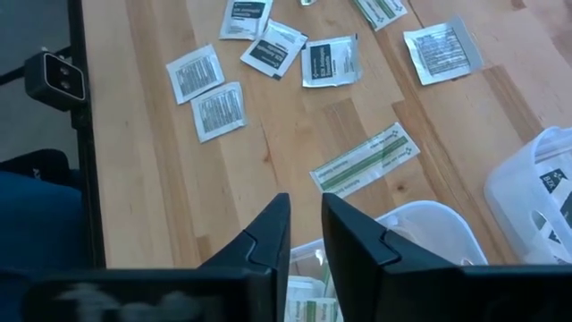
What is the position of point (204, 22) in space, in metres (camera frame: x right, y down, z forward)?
(-0.091, -0.155, 0.330)

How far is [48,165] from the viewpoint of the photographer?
25.78 inches

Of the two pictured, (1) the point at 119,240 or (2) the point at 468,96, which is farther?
(1) the point at 119,240

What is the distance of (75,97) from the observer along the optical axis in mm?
311

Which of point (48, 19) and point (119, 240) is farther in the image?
point (48, 19)

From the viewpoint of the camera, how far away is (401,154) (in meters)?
0.249

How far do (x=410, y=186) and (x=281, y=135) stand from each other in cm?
12.1

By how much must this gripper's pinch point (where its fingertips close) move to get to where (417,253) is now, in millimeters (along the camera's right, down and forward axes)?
(19, 2, -45)

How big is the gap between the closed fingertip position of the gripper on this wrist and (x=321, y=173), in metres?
0.152

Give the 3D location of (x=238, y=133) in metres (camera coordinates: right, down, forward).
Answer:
(-0.045, -0.025, 0.286)

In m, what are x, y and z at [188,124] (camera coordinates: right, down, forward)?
(-0.099, -0.035, 0.300)

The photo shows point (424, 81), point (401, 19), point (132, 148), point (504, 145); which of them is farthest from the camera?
point (132, 148)

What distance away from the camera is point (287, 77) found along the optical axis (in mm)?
291

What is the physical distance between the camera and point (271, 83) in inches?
11.51

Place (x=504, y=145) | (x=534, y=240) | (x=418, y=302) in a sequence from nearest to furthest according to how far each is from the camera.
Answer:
1. (x=418, y=302)
2. (x=534, y=240)
3. (x=504, y=145)

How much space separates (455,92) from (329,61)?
0.382 ft

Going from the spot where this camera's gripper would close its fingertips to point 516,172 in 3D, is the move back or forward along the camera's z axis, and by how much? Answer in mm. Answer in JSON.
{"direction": "forward", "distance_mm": 71}

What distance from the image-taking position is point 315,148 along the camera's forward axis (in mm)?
266

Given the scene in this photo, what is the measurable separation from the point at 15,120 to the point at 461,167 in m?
1.954

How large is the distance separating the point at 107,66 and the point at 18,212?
287mm

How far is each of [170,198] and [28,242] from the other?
1.027ft

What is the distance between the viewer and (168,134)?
30.2 centimetres

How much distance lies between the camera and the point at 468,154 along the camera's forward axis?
238mm

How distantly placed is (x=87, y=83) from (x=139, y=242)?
20.1 cm

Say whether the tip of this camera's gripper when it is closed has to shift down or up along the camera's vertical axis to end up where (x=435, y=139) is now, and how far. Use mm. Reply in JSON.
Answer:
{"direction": "up", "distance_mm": 35}

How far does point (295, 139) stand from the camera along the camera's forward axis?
0.894 ft

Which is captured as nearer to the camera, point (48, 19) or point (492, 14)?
point (492, 14)
